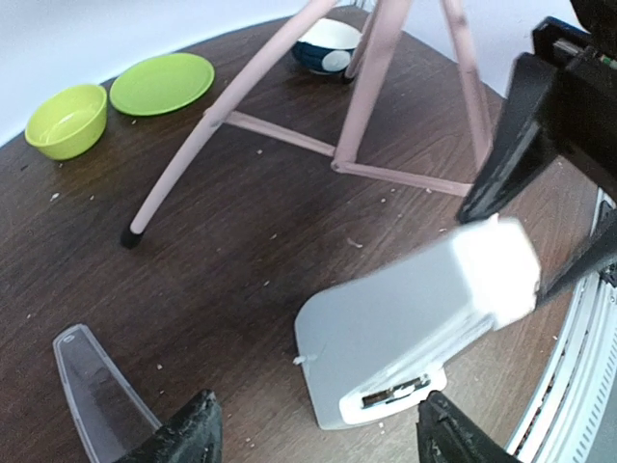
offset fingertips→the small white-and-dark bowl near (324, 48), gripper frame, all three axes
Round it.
Right: 0in, up: 7in, forward: 16in

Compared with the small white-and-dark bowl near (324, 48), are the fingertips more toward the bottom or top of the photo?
Bottom

